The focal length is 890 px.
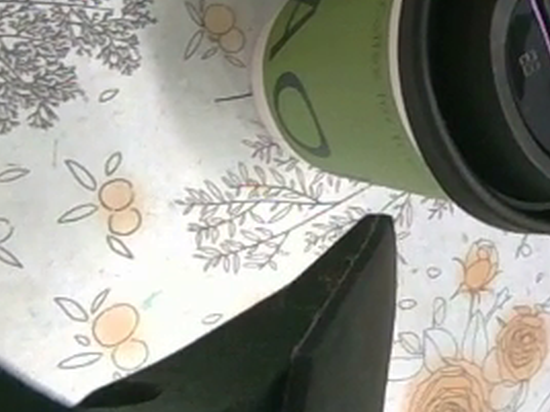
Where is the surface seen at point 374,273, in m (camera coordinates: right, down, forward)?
(0.014, 0.009, 0.122)

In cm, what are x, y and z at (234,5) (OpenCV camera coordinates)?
(-1.2, -6.3, 28.3)

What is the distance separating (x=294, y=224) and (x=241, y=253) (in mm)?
20

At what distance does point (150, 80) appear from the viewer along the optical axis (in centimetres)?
27.3

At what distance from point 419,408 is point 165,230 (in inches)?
4.52

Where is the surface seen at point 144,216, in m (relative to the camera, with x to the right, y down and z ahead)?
(-0.036, 0.002, 0.275)

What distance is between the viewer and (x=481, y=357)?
33.4 cm

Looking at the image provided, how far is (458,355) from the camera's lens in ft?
1.078

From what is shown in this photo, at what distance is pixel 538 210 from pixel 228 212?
116 millimetres

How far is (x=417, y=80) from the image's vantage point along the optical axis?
18.4 centimetres

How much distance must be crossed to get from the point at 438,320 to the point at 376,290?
0.209 meters

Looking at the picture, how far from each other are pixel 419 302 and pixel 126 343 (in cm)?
10.3

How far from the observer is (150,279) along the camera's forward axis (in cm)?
27.7

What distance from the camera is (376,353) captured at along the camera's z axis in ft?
0.404

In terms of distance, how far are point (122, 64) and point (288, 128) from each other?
51mm

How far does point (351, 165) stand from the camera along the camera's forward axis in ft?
0.777

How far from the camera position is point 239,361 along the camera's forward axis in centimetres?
8.7

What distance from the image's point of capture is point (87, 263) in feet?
0.882
